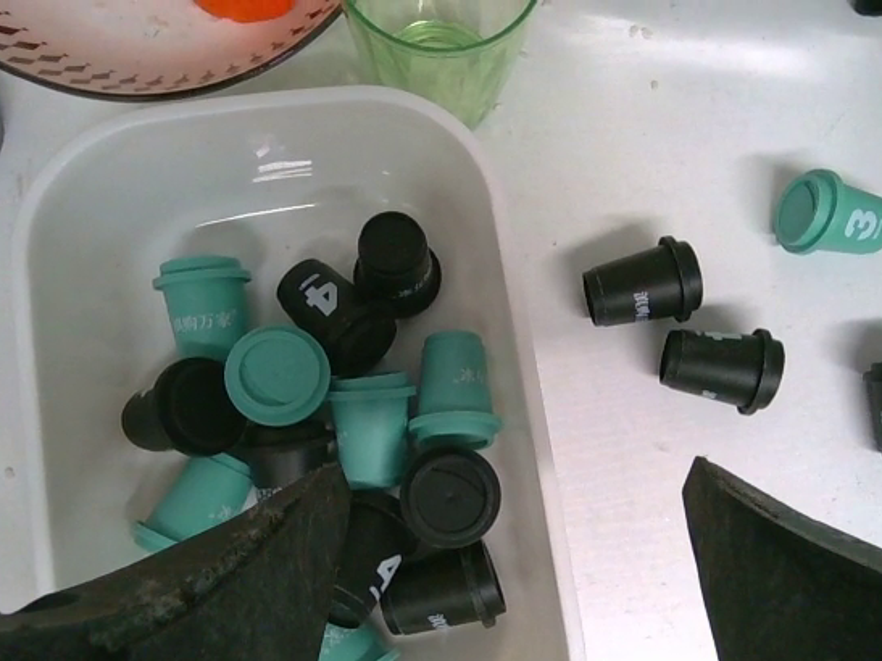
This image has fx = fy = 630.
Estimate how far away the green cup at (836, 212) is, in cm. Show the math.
Physical size ≈ 3.2 cm
Endpoints: (836, 174), (836, 250)
Apparent size = 250 - 174 = 76 px
Distance from the camera = focal length × physical size / apparent size = 630 × 3.2 / 76 = 26.5 cm
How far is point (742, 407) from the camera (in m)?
0.262
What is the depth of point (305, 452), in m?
0.230
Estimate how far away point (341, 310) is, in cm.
23.8
